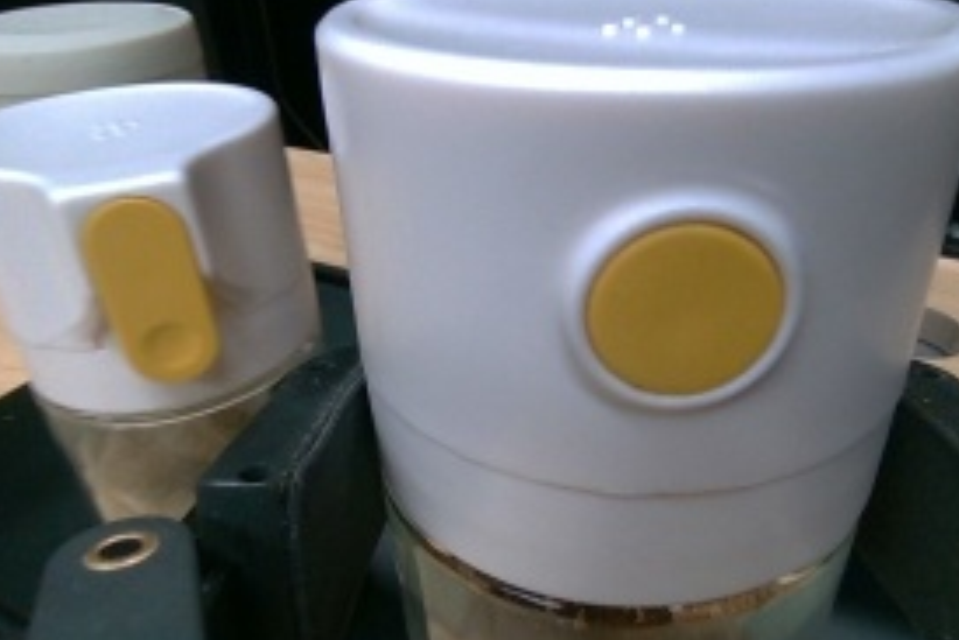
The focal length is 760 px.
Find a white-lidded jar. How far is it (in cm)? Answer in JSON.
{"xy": [113, 187], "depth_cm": 11.5}
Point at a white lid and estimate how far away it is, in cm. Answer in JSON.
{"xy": [47, 50], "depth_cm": 16.7}
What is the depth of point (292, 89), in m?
1.426
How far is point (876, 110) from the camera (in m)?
0.044
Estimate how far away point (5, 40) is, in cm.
16.9
